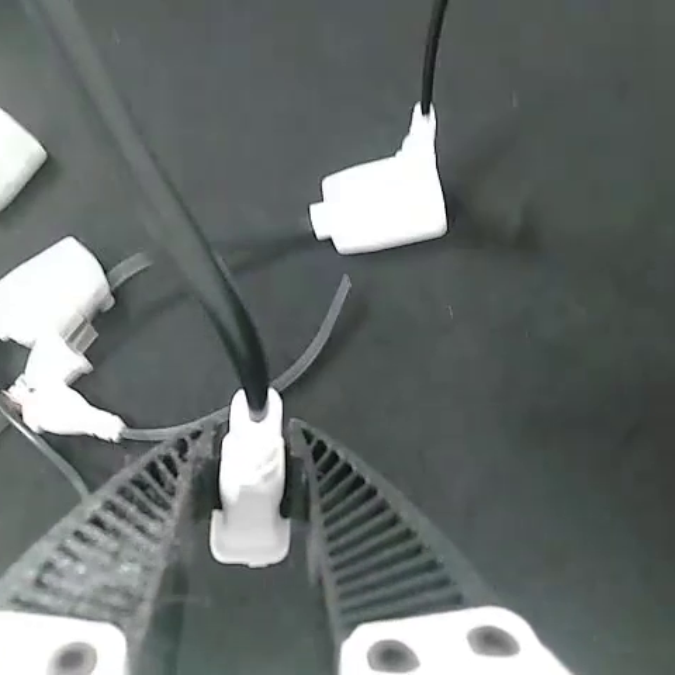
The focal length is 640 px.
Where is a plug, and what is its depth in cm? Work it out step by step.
Position in the image: (251, 506)
Opposite edges: (218, 477), (284, 477)
Size in the image = 284 − 218 = 66 px
True size ≈ 1.2 cm
Distance from the camera = focal length × true size ÷ size in the image = 640 × 1.2 ÷ 66 = 11.6 cm
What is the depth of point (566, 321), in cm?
23.2
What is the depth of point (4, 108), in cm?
34.8
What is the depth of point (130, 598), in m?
0.081
